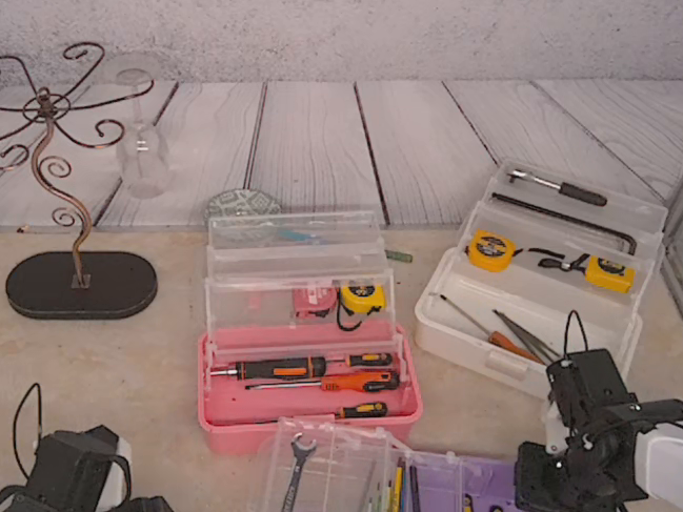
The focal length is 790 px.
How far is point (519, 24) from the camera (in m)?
1.016
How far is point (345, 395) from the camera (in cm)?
104.0
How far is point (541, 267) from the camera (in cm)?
108.9
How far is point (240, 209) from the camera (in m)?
1.224
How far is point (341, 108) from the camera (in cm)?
111.3
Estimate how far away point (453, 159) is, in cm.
118.2
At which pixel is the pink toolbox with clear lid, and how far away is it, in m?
(300, 323), 1.029 m
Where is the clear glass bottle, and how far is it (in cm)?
(144, 156), 106.0 cm
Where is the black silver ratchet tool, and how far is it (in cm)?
(518, 171), 113.9 cm
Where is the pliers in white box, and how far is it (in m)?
(545, 353), 1.074 m
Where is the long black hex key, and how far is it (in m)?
(630, 242), 1.062 m
